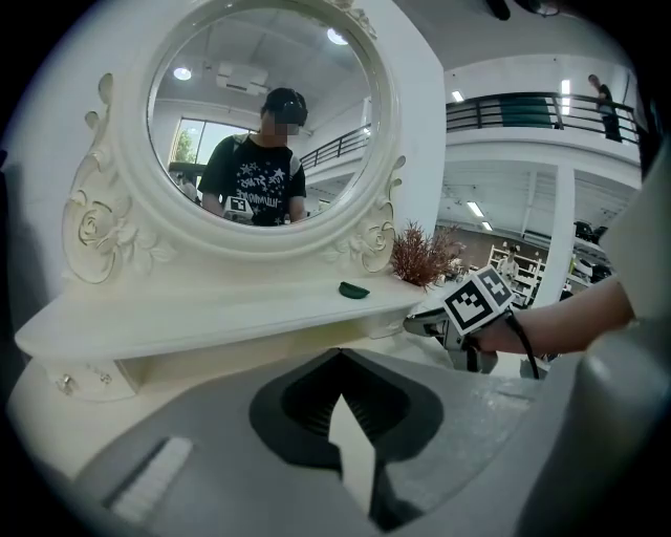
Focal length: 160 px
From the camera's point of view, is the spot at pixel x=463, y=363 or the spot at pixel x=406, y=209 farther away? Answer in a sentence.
In terms of distance to the camera, between the spot at pixel x=406, y=209 and the spot at pixel x=463, y=363 the larger belongs to the spot at pixel x=406, y=209.
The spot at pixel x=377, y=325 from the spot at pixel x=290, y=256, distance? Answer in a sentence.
From the spot at pixel x=377, y=325 to the spot at pixel x=290, y=256 it is 20.7 centimetres.
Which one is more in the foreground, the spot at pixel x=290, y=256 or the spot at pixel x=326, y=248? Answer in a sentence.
Checking the spot at pixel x=290, y=256 against the spot at pixel x=326, y=248, the one with less depth is the spot at pixel x=290, y=256.
